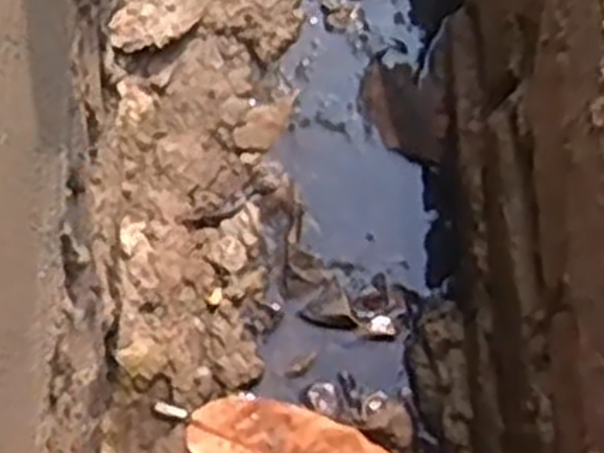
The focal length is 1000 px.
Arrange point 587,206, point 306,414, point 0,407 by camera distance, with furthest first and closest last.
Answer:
point 306,414 > point 587,206 > point 0,407

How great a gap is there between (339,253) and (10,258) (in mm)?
510

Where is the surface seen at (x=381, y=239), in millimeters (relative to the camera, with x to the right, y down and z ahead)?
(75, 12, 951)

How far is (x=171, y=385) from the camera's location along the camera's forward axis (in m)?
0.907

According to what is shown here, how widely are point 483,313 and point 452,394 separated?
94 mm

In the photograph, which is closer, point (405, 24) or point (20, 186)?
point (20, 186)

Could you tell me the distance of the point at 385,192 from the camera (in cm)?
96.1

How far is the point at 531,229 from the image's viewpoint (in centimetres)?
74.4

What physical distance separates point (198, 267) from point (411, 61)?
0.294 metres

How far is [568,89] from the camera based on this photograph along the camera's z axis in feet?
2.173

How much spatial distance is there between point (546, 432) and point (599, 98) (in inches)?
9.15

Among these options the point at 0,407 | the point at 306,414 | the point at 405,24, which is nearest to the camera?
the point at 0,407

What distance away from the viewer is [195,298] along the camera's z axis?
0.925 metres

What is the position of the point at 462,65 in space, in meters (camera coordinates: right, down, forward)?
(0.146, -0.147, 0.920)

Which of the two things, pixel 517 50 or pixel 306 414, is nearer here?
pixel 517 50

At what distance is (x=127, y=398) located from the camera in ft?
2.973

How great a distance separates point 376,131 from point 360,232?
0.101 metres

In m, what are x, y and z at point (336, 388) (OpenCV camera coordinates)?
(0.031, 0.146, 0.915)

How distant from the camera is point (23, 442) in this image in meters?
0.490

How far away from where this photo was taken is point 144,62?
0.979 m

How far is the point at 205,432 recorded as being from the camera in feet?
2.936

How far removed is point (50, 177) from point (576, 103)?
33.4 cm

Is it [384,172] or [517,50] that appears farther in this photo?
[384,172]
